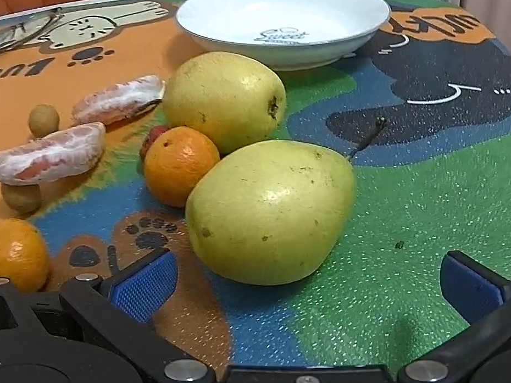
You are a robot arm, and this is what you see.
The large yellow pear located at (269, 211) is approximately 0.06 metres in width.
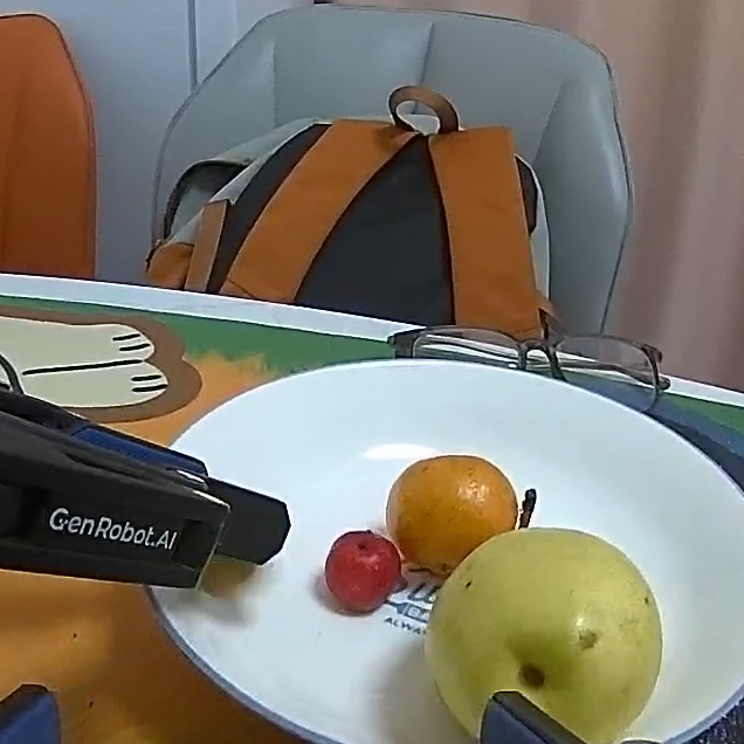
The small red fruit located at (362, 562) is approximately 0.02 metres in width.
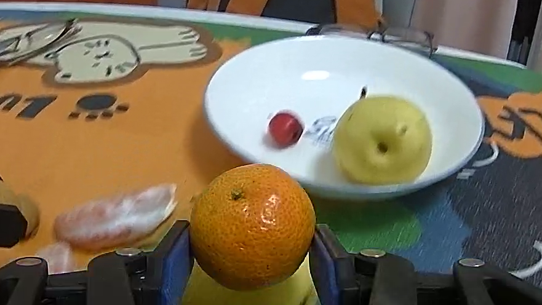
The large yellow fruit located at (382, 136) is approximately 0.06 metres in width.
